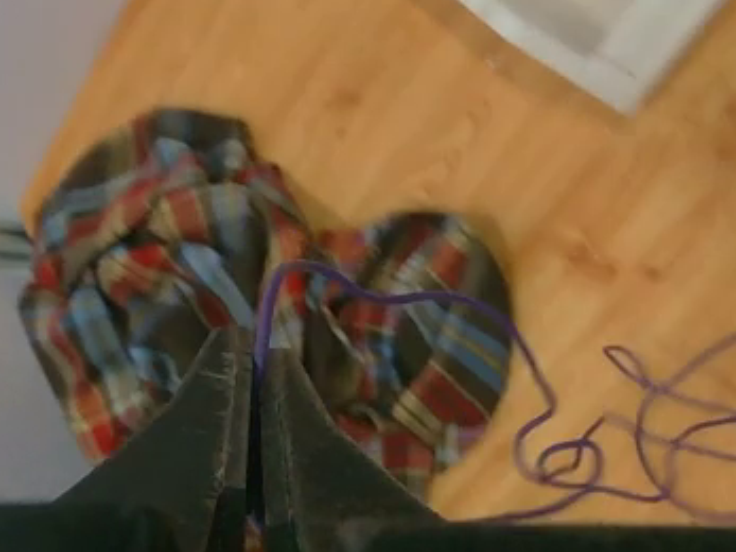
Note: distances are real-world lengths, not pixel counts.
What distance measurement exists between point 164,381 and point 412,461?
145mm

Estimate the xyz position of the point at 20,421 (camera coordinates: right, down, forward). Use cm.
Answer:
(-25.5, 10.7, 65.0)

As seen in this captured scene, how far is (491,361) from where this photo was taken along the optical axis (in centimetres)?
46.3

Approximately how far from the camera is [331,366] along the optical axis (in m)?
0.48

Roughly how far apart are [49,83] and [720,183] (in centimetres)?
51.8

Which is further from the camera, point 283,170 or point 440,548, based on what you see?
point 283,170

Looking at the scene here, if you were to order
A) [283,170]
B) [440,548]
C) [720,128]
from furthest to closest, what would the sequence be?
1. [283,170]
2. [720,128]
3. [440,548]

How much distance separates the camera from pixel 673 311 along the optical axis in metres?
0.42

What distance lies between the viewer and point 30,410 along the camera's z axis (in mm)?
663

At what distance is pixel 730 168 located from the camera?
0.41m

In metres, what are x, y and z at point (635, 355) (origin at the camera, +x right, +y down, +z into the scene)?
(0.119, 0.035, 0.431)

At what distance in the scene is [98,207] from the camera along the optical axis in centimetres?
59.5

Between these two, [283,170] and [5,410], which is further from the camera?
[5,410]

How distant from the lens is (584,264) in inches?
17.67

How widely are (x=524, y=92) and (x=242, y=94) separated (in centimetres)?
21.0

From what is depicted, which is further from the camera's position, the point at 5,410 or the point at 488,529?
the point at 5,410

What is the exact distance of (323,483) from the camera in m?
0.09

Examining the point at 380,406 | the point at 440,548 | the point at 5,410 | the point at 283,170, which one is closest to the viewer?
the point at 440,548

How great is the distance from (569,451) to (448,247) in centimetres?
11.2

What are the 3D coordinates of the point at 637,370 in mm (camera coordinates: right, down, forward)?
(119, 42, 431)

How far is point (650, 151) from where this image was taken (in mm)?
432

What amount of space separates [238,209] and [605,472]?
0.786 feet

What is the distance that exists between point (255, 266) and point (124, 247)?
0.10 metres
